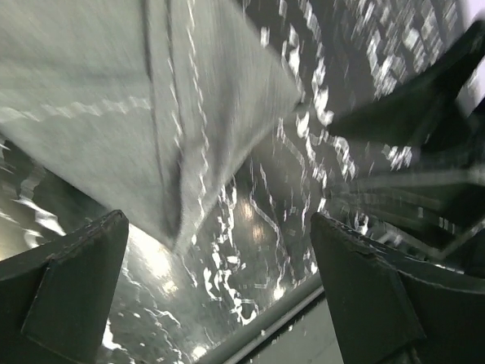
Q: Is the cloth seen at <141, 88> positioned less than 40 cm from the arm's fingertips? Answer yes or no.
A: Yes.
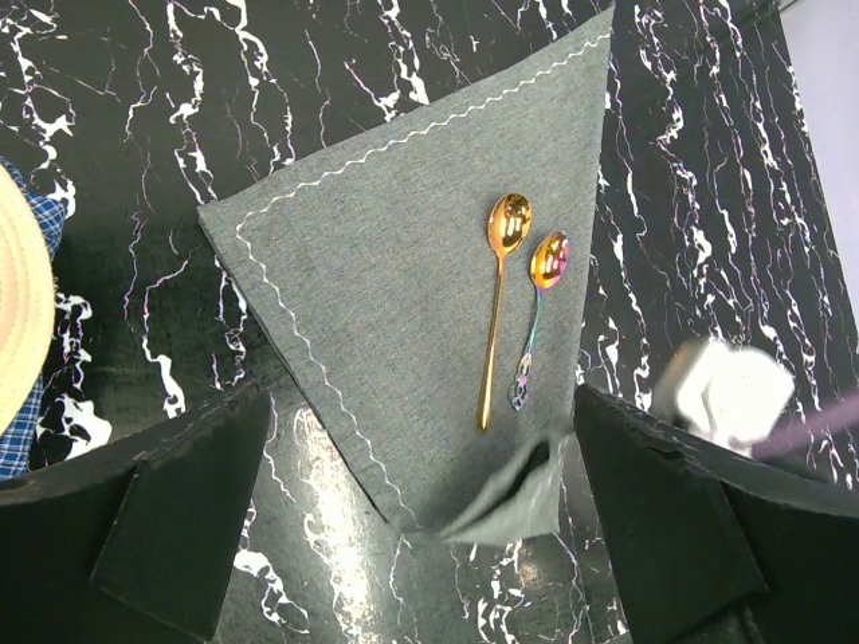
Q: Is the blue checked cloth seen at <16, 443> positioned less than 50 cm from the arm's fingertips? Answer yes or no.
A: Yes.
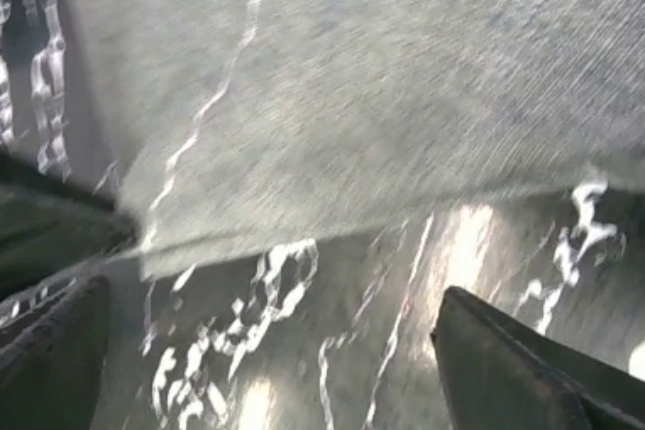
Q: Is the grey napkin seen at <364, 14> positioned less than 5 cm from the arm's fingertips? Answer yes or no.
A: No.
